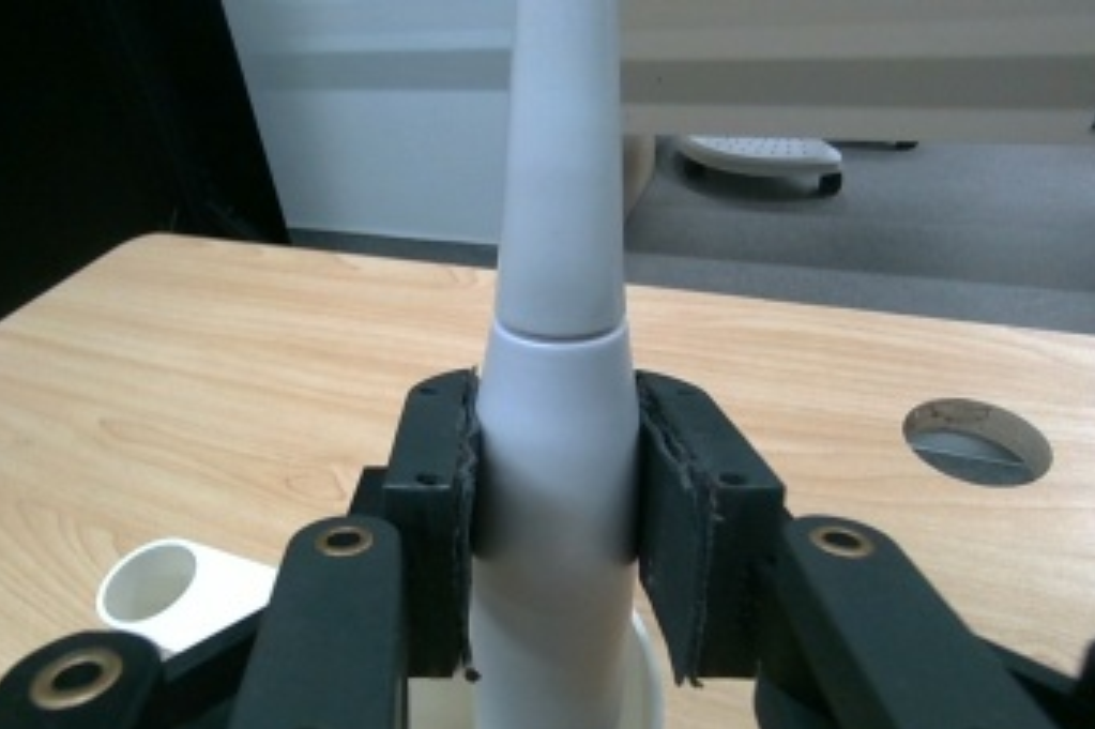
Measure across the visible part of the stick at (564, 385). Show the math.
True size: about 1.9 cm
Endpoints: (480, 385), (634, 385)
Size in pixels = 634 - 480 = 154 px
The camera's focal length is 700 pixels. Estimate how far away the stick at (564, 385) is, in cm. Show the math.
Depth = focal length * true size / size in pixels = 700 * 1.9 / 154 = 8.6 cm
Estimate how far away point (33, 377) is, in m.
0.396
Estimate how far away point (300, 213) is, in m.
1.706
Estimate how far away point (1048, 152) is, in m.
1.680
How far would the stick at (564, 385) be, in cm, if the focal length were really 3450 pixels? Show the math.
Depth = focal length * true size / size in pixels = 3450 * 1.9 / 154 = 42.6 cm
